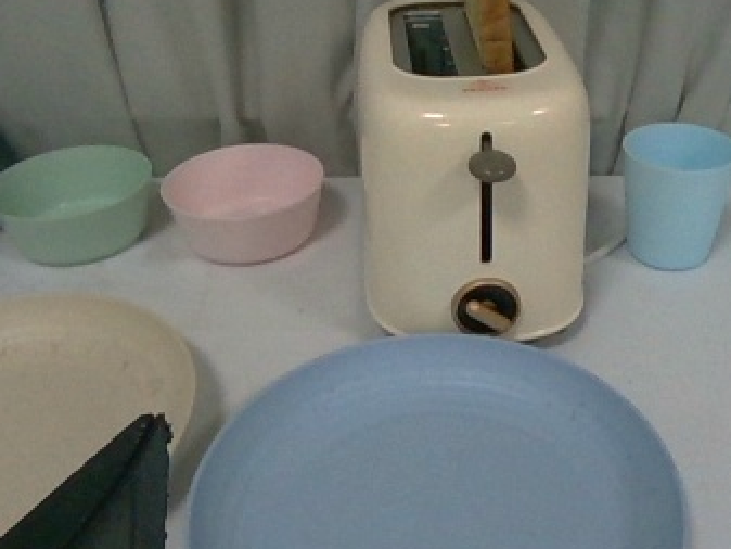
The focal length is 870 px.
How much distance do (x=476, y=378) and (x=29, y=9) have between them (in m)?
0.432

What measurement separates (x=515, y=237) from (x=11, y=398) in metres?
0.300

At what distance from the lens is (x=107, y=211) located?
2.025 feet

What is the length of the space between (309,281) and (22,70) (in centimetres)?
28.8

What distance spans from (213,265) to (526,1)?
0.954 ft

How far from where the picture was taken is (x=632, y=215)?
58.5cm

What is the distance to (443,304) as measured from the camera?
495 millimetres

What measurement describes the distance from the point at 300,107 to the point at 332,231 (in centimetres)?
10.7

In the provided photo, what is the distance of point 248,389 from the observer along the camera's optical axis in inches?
20.28

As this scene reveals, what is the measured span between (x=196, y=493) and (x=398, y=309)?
0.162m

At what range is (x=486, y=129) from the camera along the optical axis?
1.462ft

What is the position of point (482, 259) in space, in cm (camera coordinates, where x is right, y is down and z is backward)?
(6.5, -0.9, -47.4)

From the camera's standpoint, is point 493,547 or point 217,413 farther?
point 217,413

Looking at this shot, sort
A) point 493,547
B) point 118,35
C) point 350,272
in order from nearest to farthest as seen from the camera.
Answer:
point 493,547 < point 350,272 < point 118,35

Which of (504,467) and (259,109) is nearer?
(504,467)

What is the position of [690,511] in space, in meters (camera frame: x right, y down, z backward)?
(0.158, 0.115, -0.415)

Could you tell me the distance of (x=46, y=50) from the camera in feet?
2.181

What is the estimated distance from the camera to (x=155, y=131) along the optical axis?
0.708 metres

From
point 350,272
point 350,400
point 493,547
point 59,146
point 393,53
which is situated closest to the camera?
point 493,547

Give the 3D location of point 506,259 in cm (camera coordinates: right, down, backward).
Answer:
(7.9, -0.9, -47.8)

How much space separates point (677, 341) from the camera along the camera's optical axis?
0.523 meters

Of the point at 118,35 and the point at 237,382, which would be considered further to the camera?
the point at 118,35

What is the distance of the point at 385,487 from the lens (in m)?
0.432
